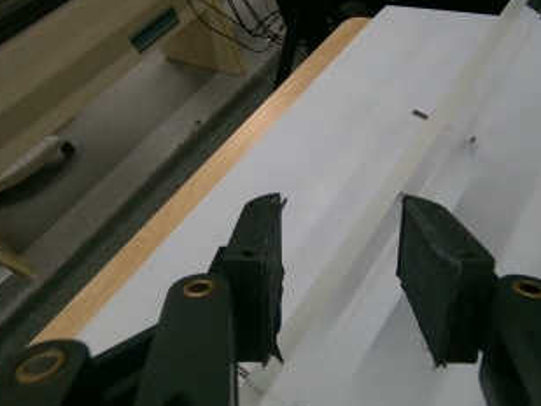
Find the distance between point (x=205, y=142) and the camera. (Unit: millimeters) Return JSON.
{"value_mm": 1526}
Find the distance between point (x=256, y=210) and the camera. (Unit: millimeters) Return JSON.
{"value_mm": 100}
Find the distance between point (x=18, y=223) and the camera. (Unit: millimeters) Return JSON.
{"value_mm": 1570}
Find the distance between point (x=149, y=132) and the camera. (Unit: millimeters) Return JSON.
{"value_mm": 1676}
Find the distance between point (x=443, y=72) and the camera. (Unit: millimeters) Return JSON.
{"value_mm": 458}
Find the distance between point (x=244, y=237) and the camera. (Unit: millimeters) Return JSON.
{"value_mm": 86}
